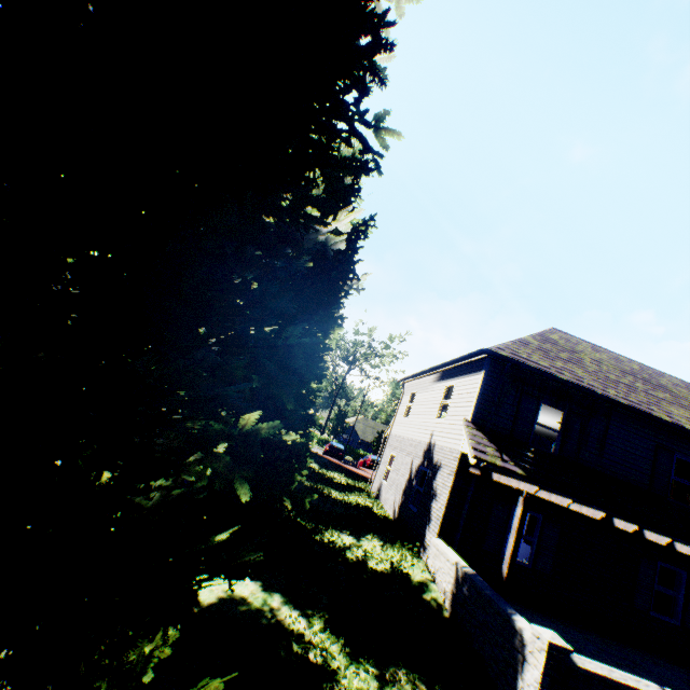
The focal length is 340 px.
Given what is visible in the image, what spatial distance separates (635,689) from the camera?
5.50m

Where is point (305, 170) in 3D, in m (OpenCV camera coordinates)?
(-0.20, -0.88, 1.73)

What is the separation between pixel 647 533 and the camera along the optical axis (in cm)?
812

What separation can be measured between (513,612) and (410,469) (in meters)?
8.34

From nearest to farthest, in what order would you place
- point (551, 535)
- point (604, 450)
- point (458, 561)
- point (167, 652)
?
point (167, 652) < point (458, 561) < point (551, 535) < point (604, 450)

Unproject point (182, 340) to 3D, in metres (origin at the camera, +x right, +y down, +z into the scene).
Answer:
(-0.68, -0.02, 1.44)

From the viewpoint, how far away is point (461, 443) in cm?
1111

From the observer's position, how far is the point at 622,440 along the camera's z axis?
38.2 feet

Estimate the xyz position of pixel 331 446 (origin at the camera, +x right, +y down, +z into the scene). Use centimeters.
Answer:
(-128, 965, 3269)

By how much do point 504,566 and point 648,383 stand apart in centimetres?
1274

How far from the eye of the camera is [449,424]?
12.7m

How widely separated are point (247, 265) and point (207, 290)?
301 millimetres

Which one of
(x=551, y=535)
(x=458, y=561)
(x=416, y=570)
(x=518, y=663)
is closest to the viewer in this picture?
(x=518, y=663)

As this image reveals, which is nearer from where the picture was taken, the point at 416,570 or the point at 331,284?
the point at 331,284

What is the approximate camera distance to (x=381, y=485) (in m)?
18.2

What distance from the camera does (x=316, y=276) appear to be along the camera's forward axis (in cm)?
695

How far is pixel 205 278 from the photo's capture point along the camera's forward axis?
1.76 metres

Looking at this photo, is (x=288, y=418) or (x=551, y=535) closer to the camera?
(x=288, y=418)

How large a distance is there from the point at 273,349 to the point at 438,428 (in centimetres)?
1256

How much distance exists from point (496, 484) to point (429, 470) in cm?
255

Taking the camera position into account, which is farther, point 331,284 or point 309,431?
point 309,431

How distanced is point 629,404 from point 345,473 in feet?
54.1

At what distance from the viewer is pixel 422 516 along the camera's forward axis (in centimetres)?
1192
